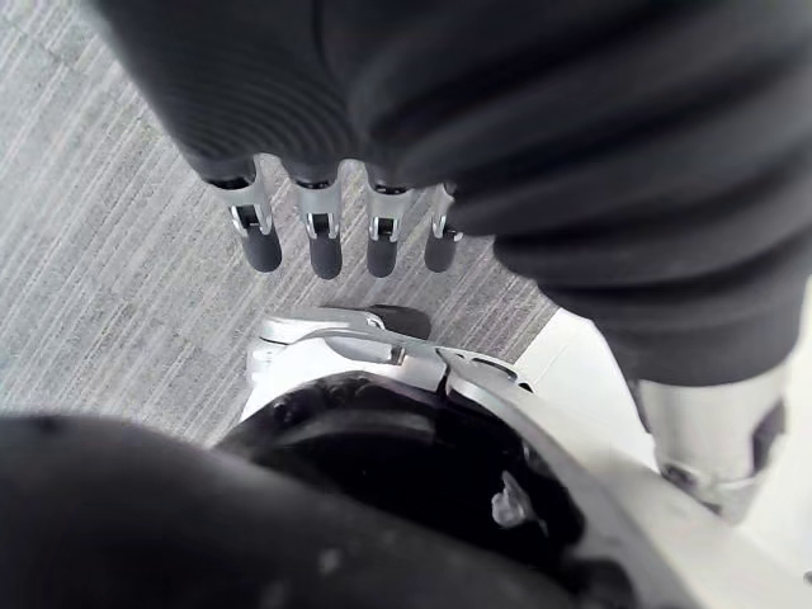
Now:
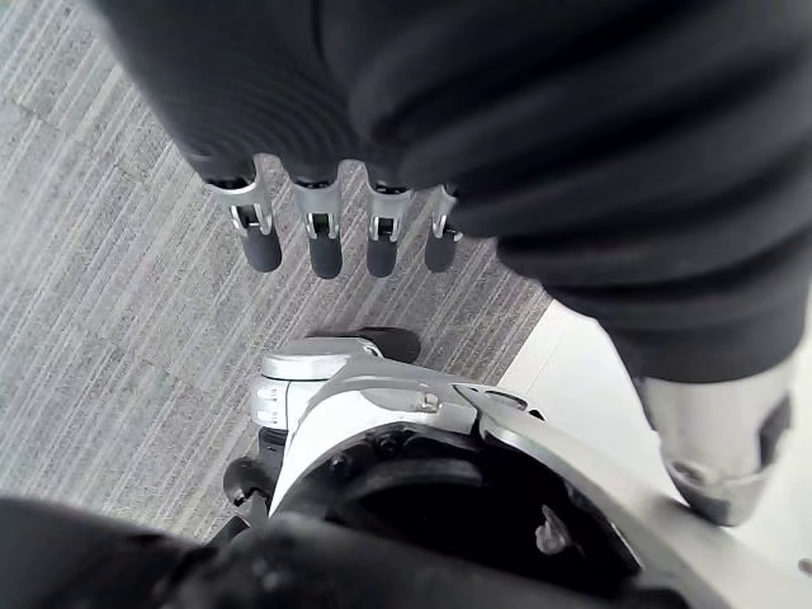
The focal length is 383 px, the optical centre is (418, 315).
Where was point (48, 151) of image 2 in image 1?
[73, 100]
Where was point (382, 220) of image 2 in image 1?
on the gripper
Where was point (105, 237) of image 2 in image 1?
[124, 192]
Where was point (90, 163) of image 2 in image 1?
[114, 114]
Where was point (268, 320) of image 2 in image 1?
[279, 289]
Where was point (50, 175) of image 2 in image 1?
[73, 124]
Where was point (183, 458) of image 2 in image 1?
[187, 419]
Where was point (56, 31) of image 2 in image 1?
out of view
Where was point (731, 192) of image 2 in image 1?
on the gripper
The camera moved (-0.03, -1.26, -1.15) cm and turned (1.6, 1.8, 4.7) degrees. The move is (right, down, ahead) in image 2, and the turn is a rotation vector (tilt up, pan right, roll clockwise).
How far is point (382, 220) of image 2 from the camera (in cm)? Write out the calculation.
Same point in image 1: it moves with the camera, so can't triangulate
Estimated depth ≈ 17.7 cm
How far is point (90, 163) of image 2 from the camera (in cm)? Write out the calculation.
Same point in image 1: (114, 114)
Lens distortion: small
Corrected for the turn = (114, 114) rotated by (-1.6, -1.8, -4.7) degrees = (83, 149)
Shift in y = 149 - 163 = -14 px
Pixels from centre = 149 - 315 = -166 px
Depth = (focal length · move down - pixels from centre · move ahead) / shift = (383 · (-1.26) - (-166) · (-1.15)) / (-14) = (-482.58 - 190.9) / (-14) = -673.48 / (-14) = 48.1 cm
